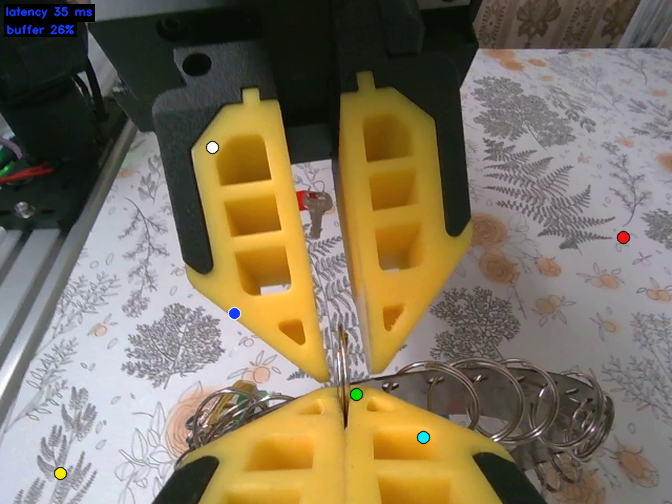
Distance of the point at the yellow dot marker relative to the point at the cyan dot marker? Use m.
0.232 metres

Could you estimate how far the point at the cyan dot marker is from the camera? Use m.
0.070 metres

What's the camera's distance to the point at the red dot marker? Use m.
0.337 metres

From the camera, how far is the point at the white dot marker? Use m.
0.086 metres

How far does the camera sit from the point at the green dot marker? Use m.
0.085 metres

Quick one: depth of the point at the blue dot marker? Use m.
0.088 metres

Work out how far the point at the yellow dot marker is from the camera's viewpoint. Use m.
0.214 metres

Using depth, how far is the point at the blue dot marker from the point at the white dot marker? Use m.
0.035 metres

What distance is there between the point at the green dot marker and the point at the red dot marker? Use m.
0.345 metres

